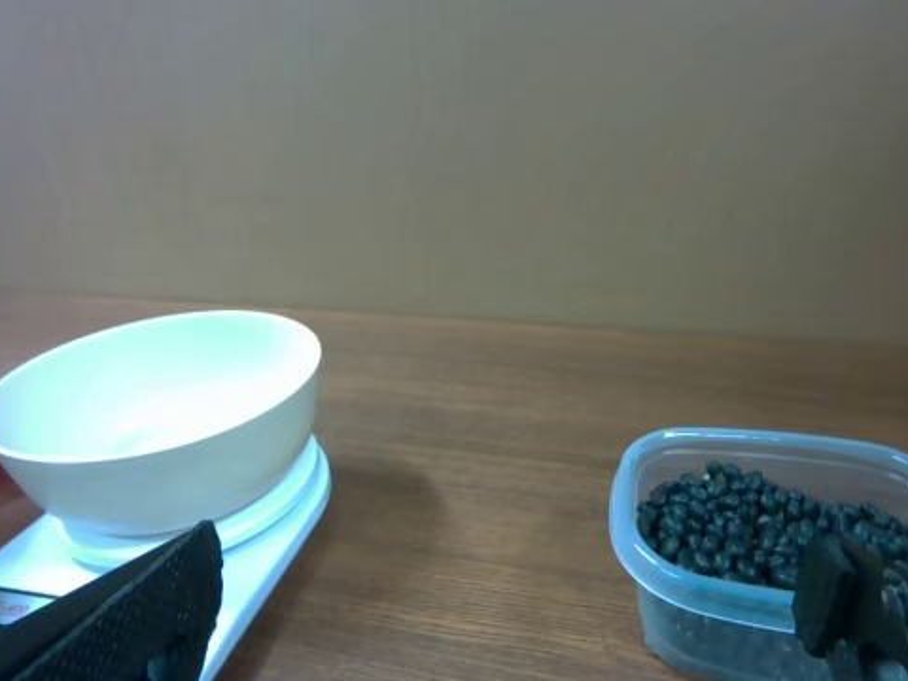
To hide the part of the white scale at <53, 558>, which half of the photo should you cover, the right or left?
left

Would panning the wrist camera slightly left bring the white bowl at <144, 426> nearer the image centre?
yes

